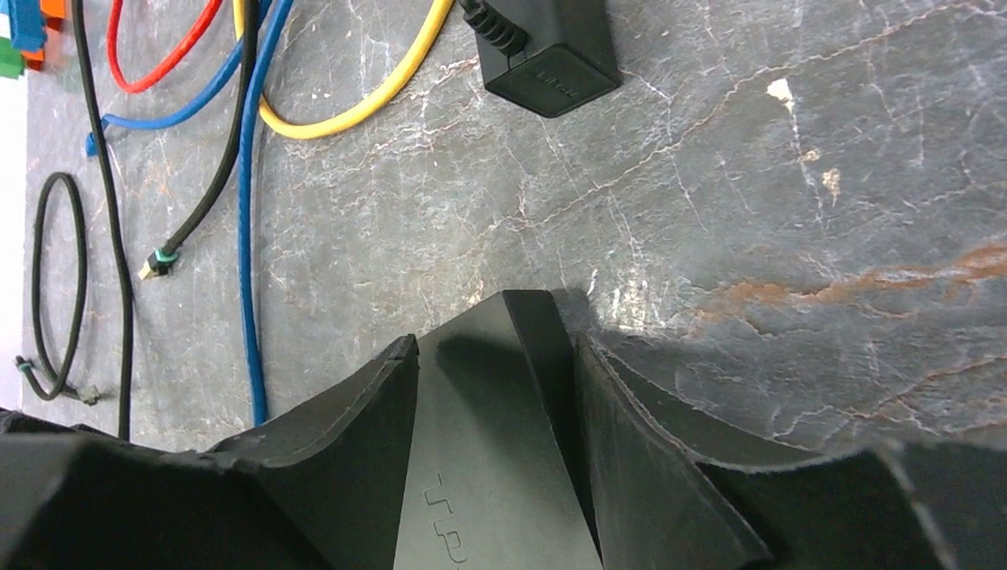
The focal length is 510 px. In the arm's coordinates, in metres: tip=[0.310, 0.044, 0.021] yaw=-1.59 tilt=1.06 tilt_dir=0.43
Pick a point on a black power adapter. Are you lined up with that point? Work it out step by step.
Black power adapter: at (543, 38)
Spot straight below the gripper: (497, 345)
Offset right in the image ≈ 0.027 m
Offset up in the image ≈ 0.076 m
Image right, in the arm's axes = (cos(yaw), sin(yaw)) = (cos(-1.59), sin(-1.59)) = (-0.019, -1.000)
Image up, in the arm's axes = (-sin(yaw), cos(yaw)) = (1.000, -0.019)
Move = offset right × image right + offset up × image up = 0.027 × (-0.019, -1.000) + 0.076 × (1.000, -0.019) = (0.075, -0.028) m
Target = tip + move = (0.310, 0.044) + (0.075, -0.028) = (0.385, 0.016) m
Distance to move = √(0.075² + (-0.028)²) = 0.080 m
Lined up (within 0.02 m)? 0.080 ≥ 0.02, so no
